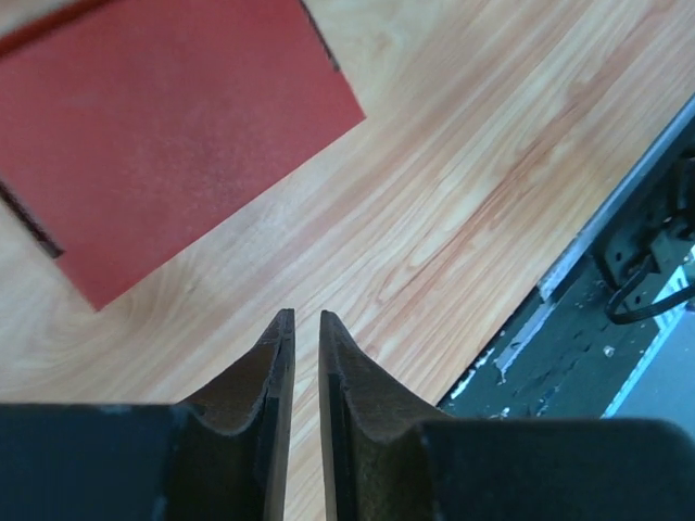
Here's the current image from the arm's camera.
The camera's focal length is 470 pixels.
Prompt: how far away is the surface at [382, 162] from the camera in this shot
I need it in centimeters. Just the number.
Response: 23.1

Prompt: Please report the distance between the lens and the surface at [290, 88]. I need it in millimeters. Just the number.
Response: 174

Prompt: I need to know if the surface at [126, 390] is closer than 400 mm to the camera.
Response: yes

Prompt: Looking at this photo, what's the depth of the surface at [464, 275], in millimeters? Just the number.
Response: 266

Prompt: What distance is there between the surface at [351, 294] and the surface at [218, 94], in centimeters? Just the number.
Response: 11.2

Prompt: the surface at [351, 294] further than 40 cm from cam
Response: no

